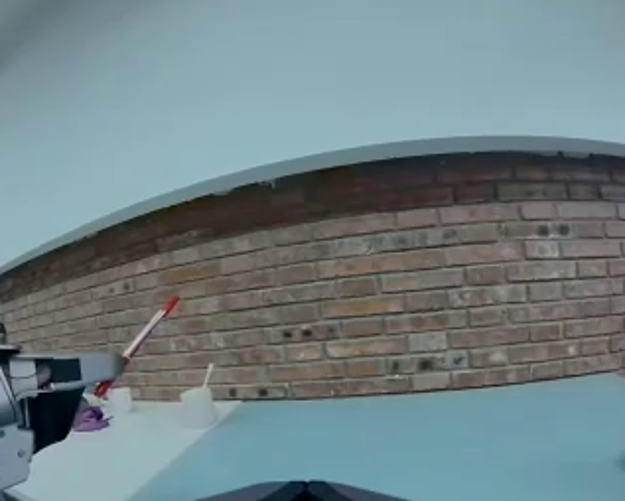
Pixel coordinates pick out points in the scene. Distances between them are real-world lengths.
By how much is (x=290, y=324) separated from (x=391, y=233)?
38.0 centimetres

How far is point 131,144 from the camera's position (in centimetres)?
88.9

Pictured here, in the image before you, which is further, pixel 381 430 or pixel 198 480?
pixel 381 430

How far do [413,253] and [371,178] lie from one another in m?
0.237

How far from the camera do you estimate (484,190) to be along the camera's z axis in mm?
786

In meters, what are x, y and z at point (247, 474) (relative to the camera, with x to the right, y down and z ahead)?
(-0.119, 0.389, 0.421)

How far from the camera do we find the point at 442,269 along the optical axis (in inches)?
30.70

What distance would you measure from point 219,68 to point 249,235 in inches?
20.06

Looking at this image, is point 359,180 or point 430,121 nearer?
point 430,121

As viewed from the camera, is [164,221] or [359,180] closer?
[359,180]

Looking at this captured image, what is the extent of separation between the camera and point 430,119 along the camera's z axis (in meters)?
0.711

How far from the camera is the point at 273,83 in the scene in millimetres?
806

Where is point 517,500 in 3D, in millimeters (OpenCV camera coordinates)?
(288, 315, 261)

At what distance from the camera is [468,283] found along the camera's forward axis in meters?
0.760

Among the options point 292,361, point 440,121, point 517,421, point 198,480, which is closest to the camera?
point 198,480

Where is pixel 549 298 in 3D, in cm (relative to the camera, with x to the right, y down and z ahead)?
(66.1, 9.6, 70.8)

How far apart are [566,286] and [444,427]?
556 millimetres

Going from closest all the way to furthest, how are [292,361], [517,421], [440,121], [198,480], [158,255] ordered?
[198,480] → [517,421] → [440,121] → [292,361] → [158,255]

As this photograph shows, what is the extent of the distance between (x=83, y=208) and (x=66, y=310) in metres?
0.487

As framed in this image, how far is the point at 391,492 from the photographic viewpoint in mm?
334

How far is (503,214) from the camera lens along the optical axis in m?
0.767

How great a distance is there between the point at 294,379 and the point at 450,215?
64.1 cm

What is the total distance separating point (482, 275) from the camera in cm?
75.6
